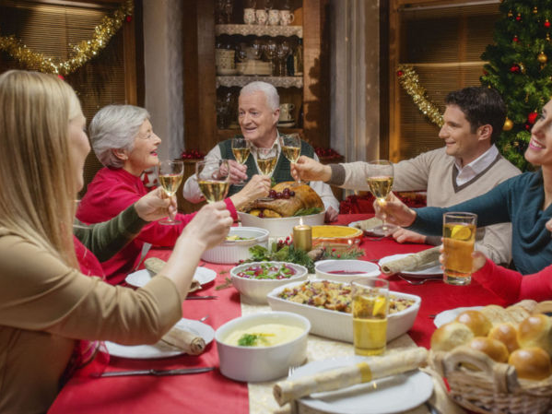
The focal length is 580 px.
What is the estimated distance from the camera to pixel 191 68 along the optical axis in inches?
218

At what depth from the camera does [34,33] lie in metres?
5.17

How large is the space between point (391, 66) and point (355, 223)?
125 inches

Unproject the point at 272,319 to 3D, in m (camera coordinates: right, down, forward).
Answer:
(-0.01, 0.26, 1.34)

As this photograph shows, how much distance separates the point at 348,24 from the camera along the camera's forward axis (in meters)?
5.40

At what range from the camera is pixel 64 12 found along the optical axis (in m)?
5.31

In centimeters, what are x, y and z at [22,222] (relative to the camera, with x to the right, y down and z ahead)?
(-49, 3, 113)

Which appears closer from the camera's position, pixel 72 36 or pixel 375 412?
pixel 375 412

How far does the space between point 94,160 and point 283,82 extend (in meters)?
1.95

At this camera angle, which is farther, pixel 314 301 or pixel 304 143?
pixel 304 143

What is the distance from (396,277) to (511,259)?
82cm

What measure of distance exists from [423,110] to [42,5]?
356cm

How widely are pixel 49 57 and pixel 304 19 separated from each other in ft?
7.59

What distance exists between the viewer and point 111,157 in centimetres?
254

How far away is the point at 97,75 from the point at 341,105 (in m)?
2.33

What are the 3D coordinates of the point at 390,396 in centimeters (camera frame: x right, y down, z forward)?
(21, 35, 107)

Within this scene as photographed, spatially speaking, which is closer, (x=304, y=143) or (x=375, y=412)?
(x=375, y=412)

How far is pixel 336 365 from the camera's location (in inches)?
46.2

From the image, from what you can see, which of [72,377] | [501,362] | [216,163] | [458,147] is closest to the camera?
[501,362]

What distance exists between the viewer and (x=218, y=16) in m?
5.64

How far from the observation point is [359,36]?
5373 mm

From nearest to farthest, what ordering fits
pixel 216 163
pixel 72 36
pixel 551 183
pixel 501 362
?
pixel 501 362, pixel 216 163, pixel 551 183, pixel 72 36

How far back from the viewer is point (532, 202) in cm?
210
